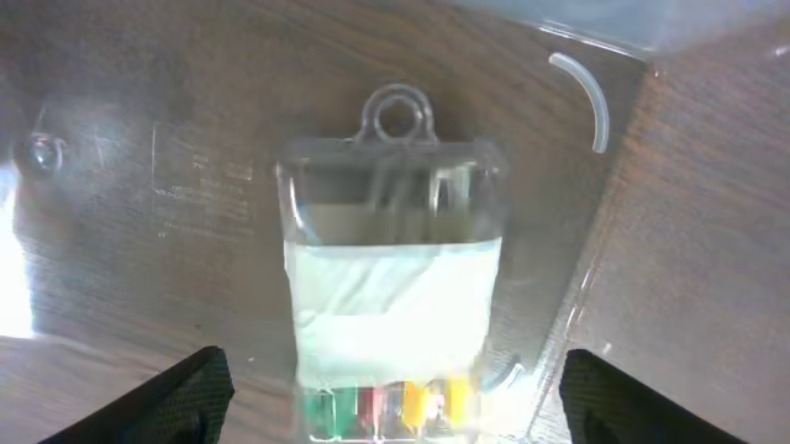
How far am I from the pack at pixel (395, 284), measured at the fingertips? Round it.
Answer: 3 centimetres
